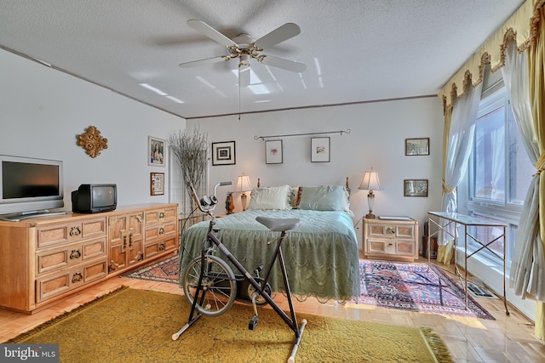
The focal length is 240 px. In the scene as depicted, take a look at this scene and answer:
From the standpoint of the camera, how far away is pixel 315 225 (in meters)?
2.28

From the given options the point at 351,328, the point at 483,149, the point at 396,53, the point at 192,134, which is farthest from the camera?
the point at 192,134

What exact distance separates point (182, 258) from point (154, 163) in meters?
2.54

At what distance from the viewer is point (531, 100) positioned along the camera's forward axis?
5.74 ft

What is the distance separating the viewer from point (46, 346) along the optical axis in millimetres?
1682

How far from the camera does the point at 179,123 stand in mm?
4957

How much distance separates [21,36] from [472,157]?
17.2ft

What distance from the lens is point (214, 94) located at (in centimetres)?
373

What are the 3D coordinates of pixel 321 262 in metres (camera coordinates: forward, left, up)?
(2.04, -0.42, -0.70)

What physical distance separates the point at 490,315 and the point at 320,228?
160cm

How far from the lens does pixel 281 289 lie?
2119mm

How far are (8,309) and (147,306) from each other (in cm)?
124

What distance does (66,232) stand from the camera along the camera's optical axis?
2.38 metres

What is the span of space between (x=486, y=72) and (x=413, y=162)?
59.4 inches

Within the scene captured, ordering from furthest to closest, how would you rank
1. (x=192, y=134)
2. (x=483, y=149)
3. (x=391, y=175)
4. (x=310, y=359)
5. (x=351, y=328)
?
(x=192, y=134)
(x=391, y=175)
(x=483, y=149)
(x=351, y=328)
(x=310, y=359)

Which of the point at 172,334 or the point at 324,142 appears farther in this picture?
the point at 324,142

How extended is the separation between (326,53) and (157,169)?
3.49 meters

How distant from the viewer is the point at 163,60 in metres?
2.66

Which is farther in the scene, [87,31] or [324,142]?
[324,142]

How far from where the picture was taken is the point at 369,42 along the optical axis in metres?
2.30

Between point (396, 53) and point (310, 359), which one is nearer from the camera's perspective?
point (310, 359)

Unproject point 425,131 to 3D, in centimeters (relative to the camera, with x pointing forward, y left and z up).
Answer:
(383, -246, 81)

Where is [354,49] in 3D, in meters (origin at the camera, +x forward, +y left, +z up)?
(2.43, -0.84, 1.35)
